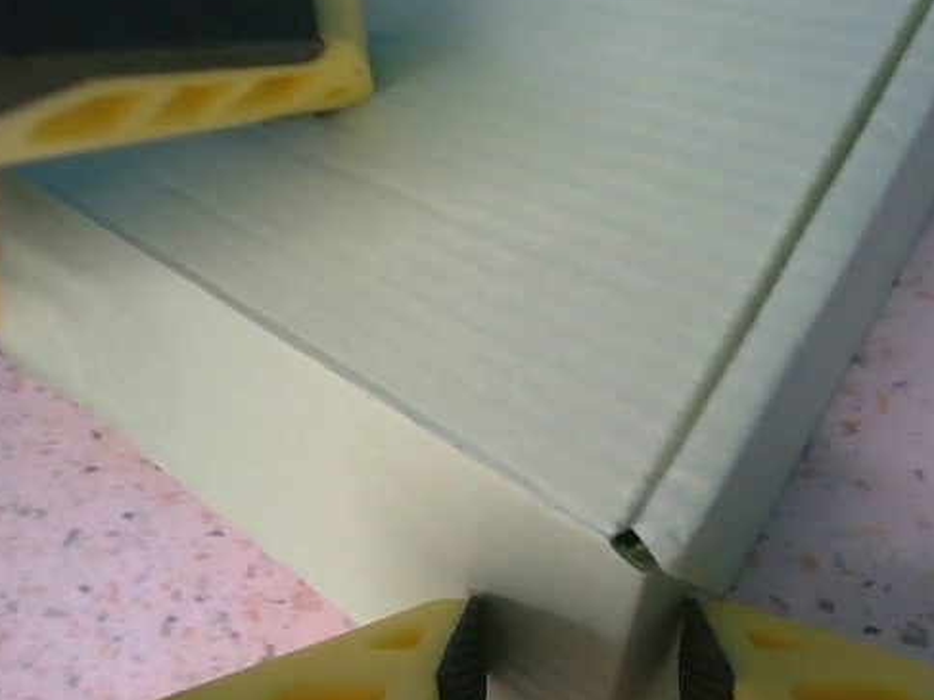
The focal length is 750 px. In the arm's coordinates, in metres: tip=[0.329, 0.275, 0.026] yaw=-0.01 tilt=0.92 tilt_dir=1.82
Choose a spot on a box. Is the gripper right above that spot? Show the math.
Box: at (570, 219)
Going straight down, the gripper lands at: (583, 639)
Offset right in the image: about 0.007 m
Offset up in the image: about 0.046 m
Image right, in the arm's axes = (cos(yaw), sin(yaw)) = (cos(-0.01), sin(-0.01)) = (1.000, -0.010)
Image up, in the arm's axes = (-sin(yaw), cos(yaw)) = (0.010, 1.000)
Move = offset right * image right + offset up * image up = 0.007 * (1.000, -0.010) + 0.046 * (0.010, 1.000) = (0.007, 0.046) m
New position = tip + move = (0.329, 0.275) + (0.007, 0.046) = (0.336, 0.321) m
Length of the move = sqrt(0.007^2 + 0.046^2) = 0.047 m
Lined up (within 0.02 m)? 0.047 >= 0.02, so no
